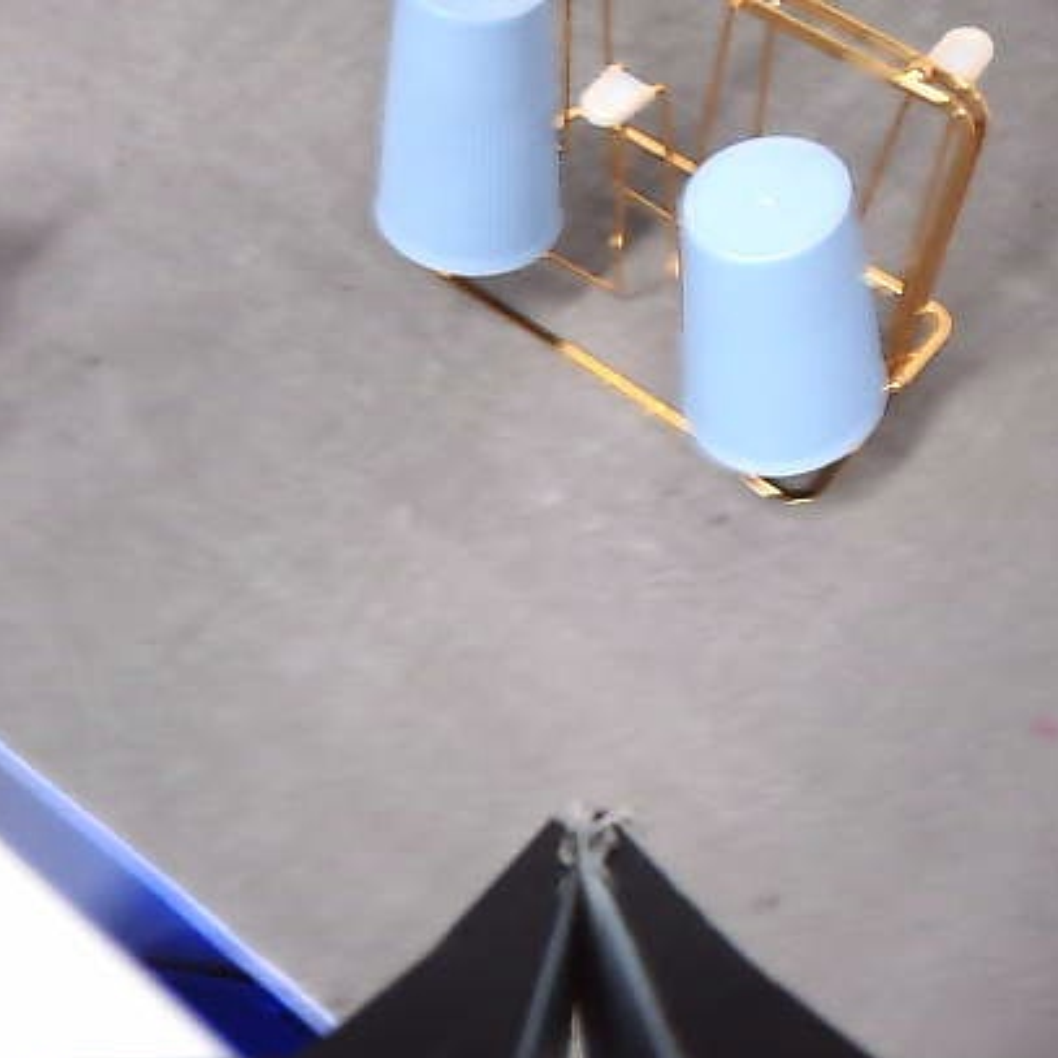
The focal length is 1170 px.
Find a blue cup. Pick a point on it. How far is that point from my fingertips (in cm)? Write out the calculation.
Where the fingertips would meet: pixel (591, 846), depth ≈ 13.4 cm
Blue cup: pixel (471, 144), depth ≈ 43.6 cm
Forward = object depth - fingertip depth = 43.6 - 13.4 = 30.2 cm
Right of the fingertips ≈ -4.5 cm
Down from the fingertips ≈ -20.3 cm
Total distance = sqrt(forward^2 + right^2 + down^2) = sqrt(30.2^2 + (-4.5)^2 + (-20.3)^2) = 36.7 cm
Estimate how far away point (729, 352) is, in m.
0.417
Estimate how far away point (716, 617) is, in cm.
48.9
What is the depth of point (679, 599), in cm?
49.3
